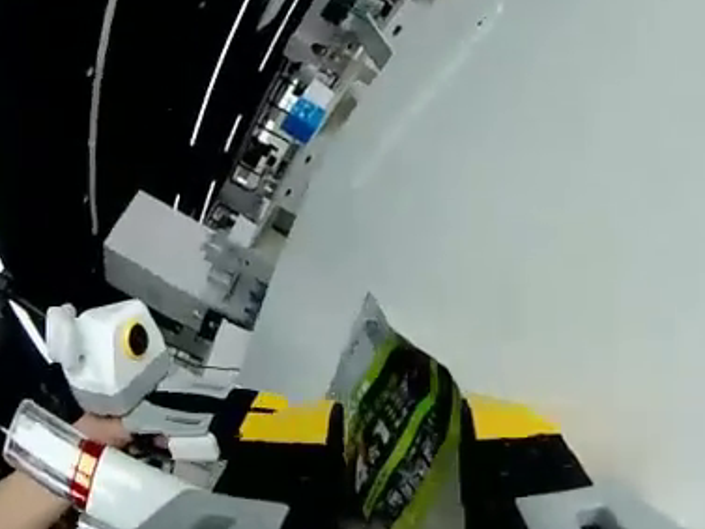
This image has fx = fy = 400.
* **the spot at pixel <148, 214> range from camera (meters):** 4.27
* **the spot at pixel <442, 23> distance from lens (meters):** 0.51
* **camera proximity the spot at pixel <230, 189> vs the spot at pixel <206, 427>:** spot at pixel <206, 427>
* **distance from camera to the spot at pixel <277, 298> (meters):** 0.67
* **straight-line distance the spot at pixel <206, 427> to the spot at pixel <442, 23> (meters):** 0.60
